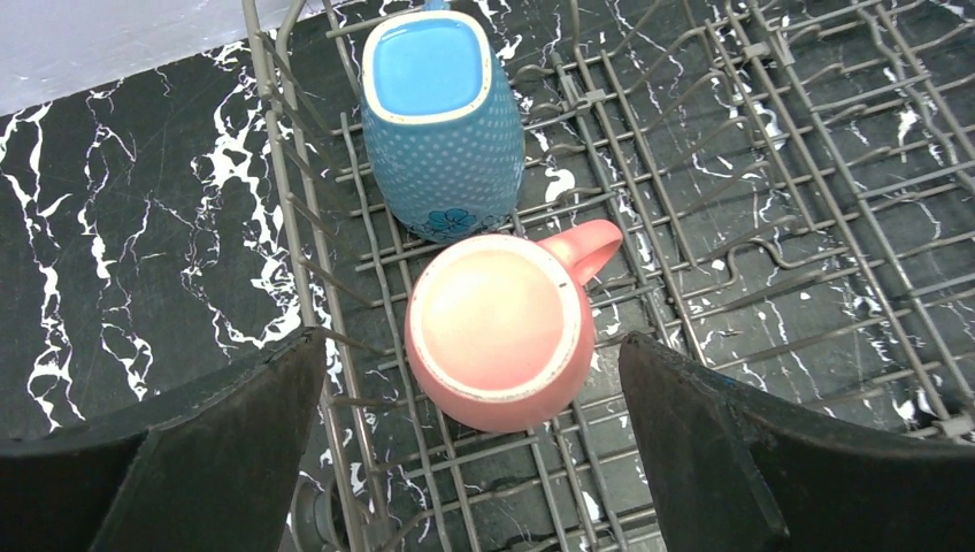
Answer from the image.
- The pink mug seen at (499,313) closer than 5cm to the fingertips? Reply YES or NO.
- YES
